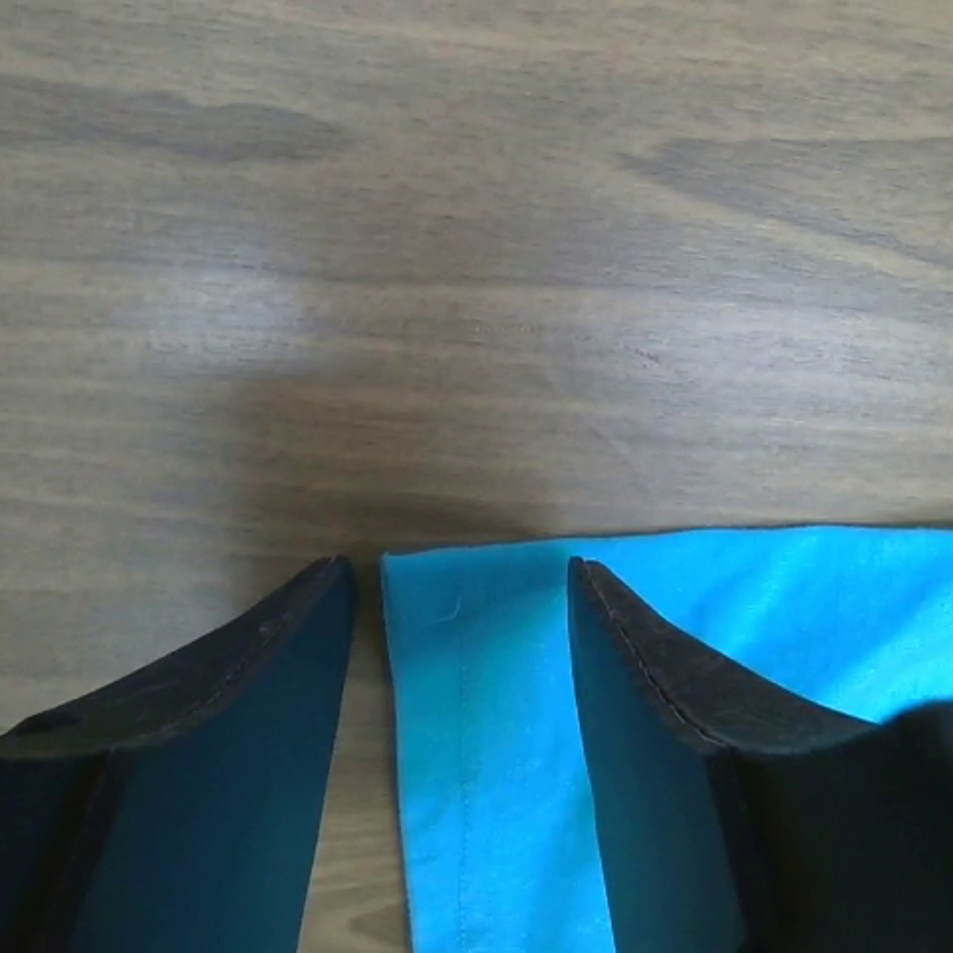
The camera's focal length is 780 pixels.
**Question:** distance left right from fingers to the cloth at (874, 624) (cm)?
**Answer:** 9.2 centimeters right

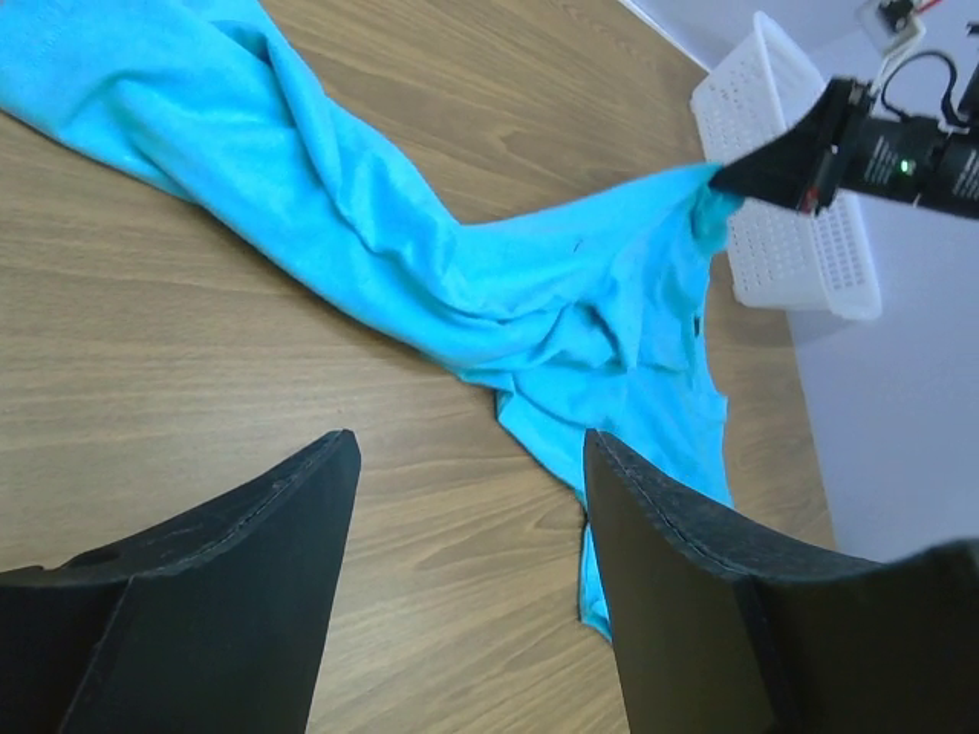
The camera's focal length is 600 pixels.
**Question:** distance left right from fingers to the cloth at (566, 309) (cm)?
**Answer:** 5.7 centimeters right

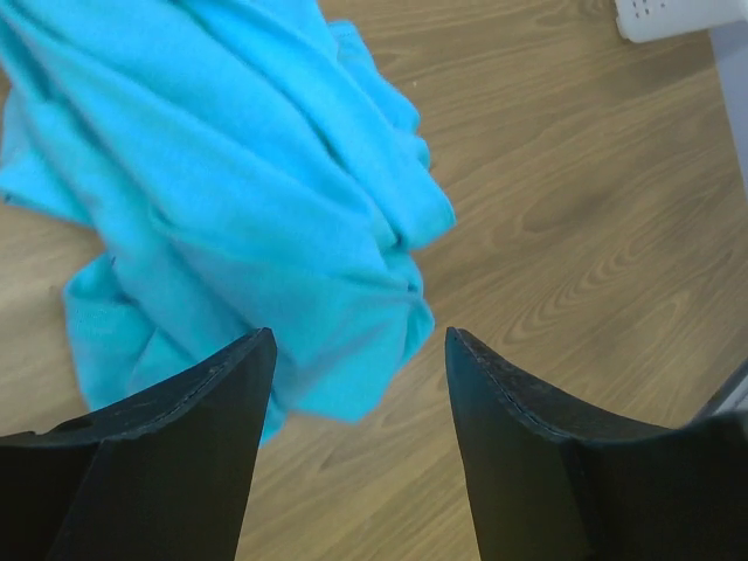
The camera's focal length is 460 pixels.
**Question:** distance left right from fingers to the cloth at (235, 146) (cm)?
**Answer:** 4.8 centimeters left

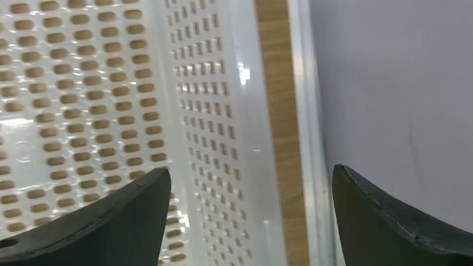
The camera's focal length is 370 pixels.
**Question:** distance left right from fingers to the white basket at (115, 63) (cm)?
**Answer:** 9.3 centimeters left

